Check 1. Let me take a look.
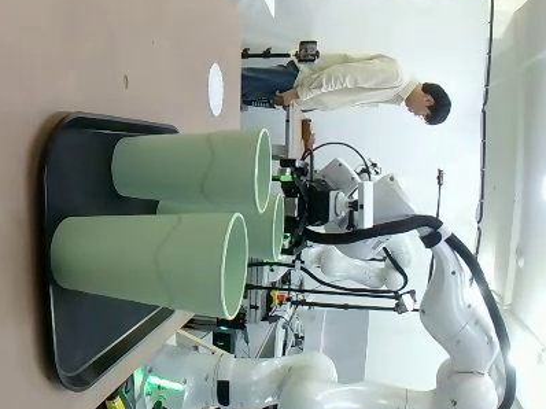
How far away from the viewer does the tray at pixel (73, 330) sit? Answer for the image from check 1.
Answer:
42.9 centimeters
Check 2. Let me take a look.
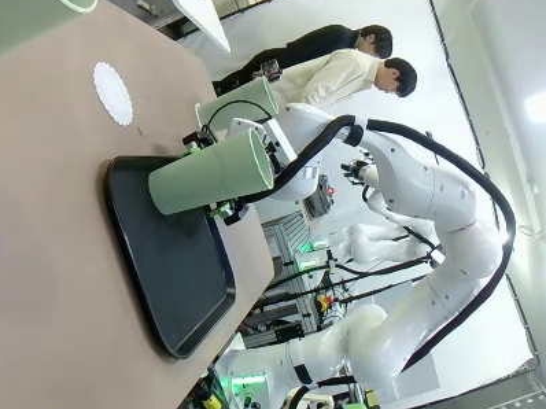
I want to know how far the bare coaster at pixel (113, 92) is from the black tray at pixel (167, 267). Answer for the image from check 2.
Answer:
27.1 centimeters
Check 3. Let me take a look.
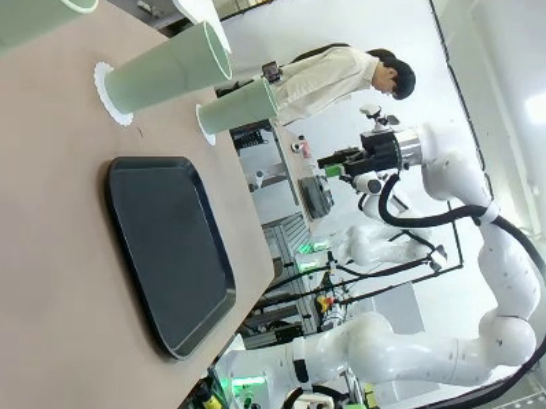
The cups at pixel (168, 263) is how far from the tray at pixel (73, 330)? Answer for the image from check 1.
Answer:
15.6 centimeters
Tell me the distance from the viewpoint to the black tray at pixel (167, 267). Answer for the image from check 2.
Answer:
67.5 centimeters
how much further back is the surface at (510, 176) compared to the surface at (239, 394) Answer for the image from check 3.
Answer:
373.3 centimeters
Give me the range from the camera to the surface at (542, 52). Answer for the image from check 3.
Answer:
356.3 centimeters
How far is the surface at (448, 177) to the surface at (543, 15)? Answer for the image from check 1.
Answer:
186.4 centimeters
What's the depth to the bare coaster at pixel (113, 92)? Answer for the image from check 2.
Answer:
69.7 centimeters
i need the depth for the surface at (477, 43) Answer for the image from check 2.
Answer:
465.6 centimeters
